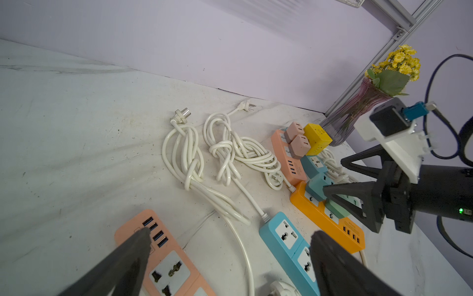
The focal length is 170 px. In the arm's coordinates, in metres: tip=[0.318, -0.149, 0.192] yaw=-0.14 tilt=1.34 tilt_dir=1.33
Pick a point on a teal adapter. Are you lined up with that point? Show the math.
Teal adapter: pixel (288, 246)
Where the gripper would land, going straight down: below the picture
Offset right in the picture ≈ 0.154 m
Offset up in the picture ≈ 0.062 m
Picture right, in the arm's axes = (cos(yaw), sin(yaw)) = (cos(-0.14), sin(-0.14)) = (0.990, -0.140)
Picture up, in the arm's axes = (-sin(yaw), cos(yaw)) = (0.140, 0.990)
Move = offset right × picture right + offset up × picture up = 0.154 × (0.990, -0.140) + 0.062 × (0.140, 0.990) = (0.161, 0.040) m
Goal = tip + move = (0.318, -0.149) + (0.161, 0.040) = (0.479, -0.109) m
Length of the move = √(0.161² + 0.040²) = 0.166 m
Lined up (within 0.02 m)? 0.166 ≥ 0.02, so no
